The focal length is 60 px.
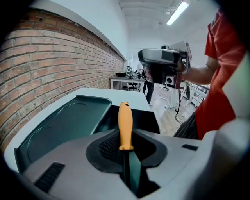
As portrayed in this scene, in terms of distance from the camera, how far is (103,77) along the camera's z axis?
41.16 inches

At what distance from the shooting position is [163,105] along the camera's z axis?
169.5cm

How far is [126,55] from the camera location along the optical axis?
2.301 metres

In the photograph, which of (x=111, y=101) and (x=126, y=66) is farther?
(x=126, y=66)

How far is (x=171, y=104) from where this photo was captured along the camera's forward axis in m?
1.533

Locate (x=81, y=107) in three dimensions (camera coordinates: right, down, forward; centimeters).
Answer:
(-11.7, 2.0, 13.8)

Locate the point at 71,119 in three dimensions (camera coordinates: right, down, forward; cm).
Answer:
(-11.8, 4.2, 10.1)

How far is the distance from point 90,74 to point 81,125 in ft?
2.726

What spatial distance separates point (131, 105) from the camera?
305mm

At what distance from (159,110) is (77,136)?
1.791 meters

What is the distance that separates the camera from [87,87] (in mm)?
701

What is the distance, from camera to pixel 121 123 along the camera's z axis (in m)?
0.108

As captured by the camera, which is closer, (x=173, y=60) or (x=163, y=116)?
(x=173, y=60)

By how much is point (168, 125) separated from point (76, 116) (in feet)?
4.744

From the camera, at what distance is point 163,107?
1639mm

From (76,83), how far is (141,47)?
324.6cm

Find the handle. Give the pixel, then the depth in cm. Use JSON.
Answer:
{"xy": [125, 125], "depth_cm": 10.4}

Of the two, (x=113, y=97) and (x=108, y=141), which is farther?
(x=113, y=97)
